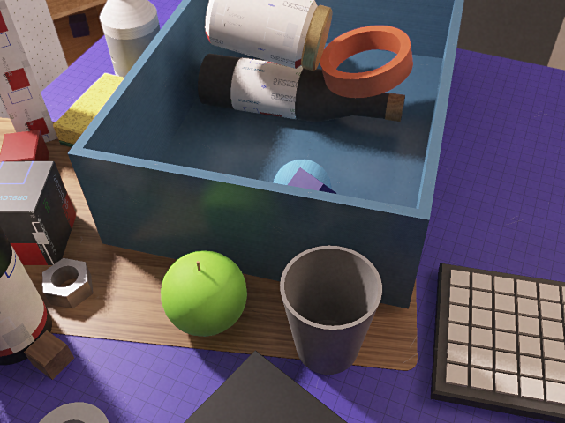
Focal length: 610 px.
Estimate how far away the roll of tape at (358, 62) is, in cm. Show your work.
True size ≈ 9.1 cm
Endpoints: (323, 72), (410, 50)
Apparent size = √((410 − 323)² + (72 − 50)²) = 90 px
Depth = focal length × true size ÷ apparent size = 610 × 9.1 ÷ 90 = 61.7 cm
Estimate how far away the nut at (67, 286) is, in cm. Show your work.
True size ≈ 4.4 cm
Endpoints: (67, 259), (67, 307)
Apparent size = 307 − 259 = 48 px
Depth = focal length × true size ÷ apparent size = 610 × 4.4 ÷ 48 = 55.9 cm
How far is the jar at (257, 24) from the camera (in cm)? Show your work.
True size ≈ 12.0 cm
Endpoints: (207, 15), (325, 38)
Apparent size = √((325 − 207)² + (38 − 15)²) = 120 px
Depth = focal length × true size ÷ apparent size = 610 × 12.0 ÷ 120 = 61.0 cm
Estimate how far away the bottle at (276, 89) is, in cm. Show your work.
True size ≈ 23.0 cm
Endpoints: (199, 78), (402, 107)
Apparent size = √((402 − 199)² + (107 − 78)²) = 205 px
Depth = focal length × true size ÷ apparent size = 610 × 23.0 ÷ 205 = 68.4 cm
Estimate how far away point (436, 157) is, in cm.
49.7
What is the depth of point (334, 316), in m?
0.527
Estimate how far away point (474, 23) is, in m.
1.612
